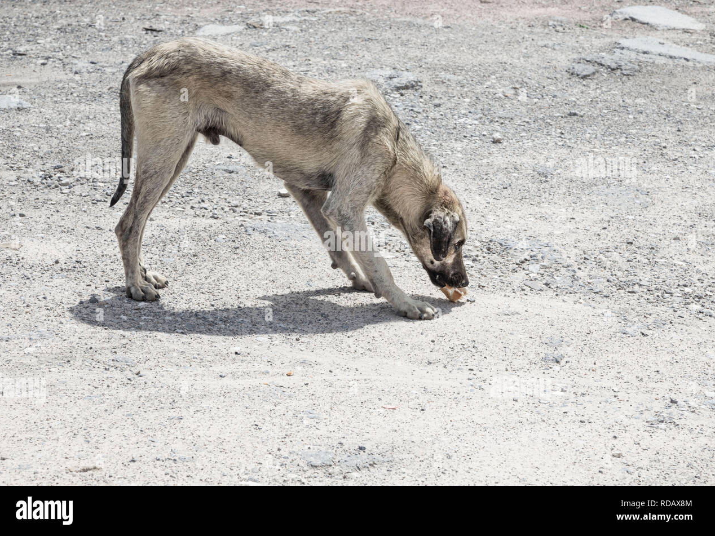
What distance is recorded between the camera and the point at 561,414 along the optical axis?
5045mm

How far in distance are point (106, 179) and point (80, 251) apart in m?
1.80

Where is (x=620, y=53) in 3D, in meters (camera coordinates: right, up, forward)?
(4.43, 3.61, 13.43)

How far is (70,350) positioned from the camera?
544cm

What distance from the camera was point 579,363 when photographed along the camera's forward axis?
5.76 meters

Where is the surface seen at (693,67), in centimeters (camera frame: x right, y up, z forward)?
(556, 331, 1318)

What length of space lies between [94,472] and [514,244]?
5011 millimetres

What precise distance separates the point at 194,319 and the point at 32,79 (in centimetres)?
719

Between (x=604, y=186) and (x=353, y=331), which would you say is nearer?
(x=353, y=331)

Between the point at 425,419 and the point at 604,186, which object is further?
the point at 604,186

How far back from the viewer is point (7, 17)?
1441cm

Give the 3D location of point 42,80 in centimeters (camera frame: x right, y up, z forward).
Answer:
(-465, 277, 1171)

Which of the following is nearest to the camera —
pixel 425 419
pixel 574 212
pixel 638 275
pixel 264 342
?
pixel 425 419

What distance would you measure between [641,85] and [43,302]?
32.4 feet

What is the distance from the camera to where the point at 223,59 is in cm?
633

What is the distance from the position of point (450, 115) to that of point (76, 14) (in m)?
7.68

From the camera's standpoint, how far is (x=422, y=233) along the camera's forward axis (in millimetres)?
6709

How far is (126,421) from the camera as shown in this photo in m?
4.62

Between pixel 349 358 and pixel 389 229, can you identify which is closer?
pixel 349 358

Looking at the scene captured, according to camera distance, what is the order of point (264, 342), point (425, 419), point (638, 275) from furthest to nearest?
point (638, 275)
point (264, 342)
point (425, 419)

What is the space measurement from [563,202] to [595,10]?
344 inches

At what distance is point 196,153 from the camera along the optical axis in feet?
31.9
